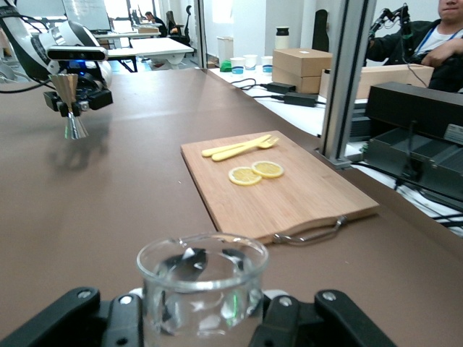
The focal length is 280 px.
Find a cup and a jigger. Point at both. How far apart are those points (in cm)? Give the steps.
Cup: pixel (203, 296), depth ≈ 11.5 cm
Jigger: pixel (65, 82), depth ≈ 51.4 cm
Offset in the image plane ≈ 37.1 cm
Depth offset = 51.4 − 11.5 = 39.9 cm
Straight-line distance = √(offset in the image plane² + depth offset²) = √(37.1² + 39.9²) = 54.5 cm
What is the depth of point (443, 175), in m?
0.44
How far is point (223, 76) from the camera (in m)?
1.38
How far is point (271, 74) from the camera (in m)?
1.37
